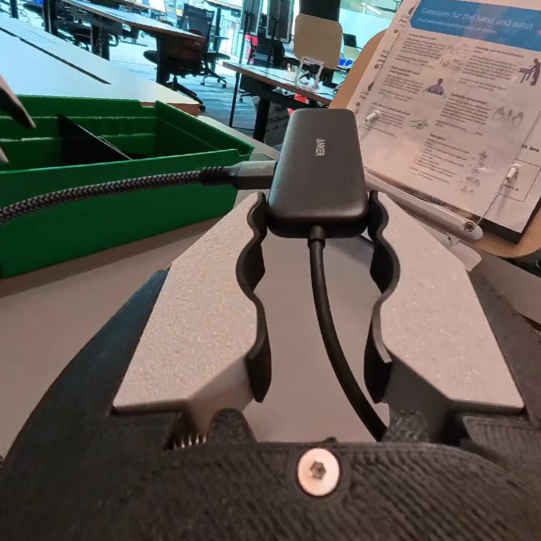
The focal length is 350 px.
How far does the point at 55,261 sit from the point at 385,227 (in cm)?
34.5

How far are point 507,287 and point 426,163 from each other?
0.234m

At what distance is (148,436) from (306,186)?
0.101 m

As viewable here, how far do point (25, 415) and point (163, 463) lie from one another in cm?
24.0

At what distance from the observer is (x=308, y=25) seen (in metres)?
1.801

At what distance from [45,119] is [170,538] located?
533mm

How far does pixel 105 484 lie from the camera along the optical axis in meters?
0.060

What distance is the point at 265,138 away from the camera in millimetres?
2981

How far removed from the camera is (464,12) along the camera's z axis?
0.402 meters

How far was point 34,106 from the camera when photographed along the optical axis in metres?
0.444

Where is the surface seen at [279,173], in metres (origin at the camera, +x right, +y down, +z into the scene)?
(0.006, -0.043, 0.147)

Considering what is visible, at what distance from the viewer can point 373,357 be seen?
0.075 meters

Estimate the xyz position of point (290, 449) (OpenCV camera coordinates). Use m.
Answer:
(0.004, 0.026, 0.056)

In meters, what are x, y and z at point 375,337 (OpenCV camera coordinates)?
(0.023, 0.013, 0.074)

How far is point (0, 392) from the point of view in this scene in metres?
0.261

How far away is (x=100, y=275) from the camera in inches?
14.31

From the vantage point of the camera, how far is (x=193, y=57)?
11.571 feet
